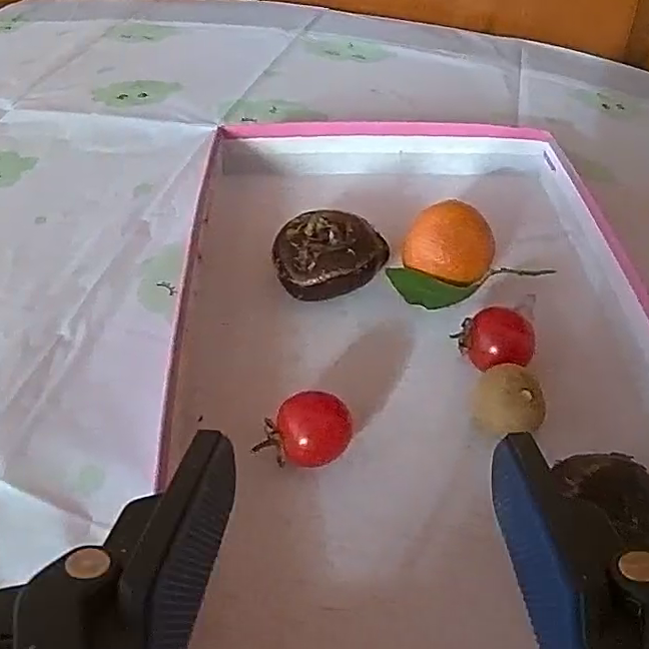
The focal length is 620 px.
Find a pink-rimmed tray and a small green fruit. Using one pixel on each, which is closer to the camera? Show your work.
Pink-rimmed tray: pixel (627, 275), depth ≈ 25.6 cm
Small green fruit: pixel (509, 401), depth ≈ 21.1 cm
Compare the depths: 21.1 < 25.6
Closer: small green fruit
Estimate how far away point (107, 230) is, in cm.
30.0
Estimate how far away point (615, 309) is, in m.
0.267
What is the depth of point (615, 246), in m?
0.268
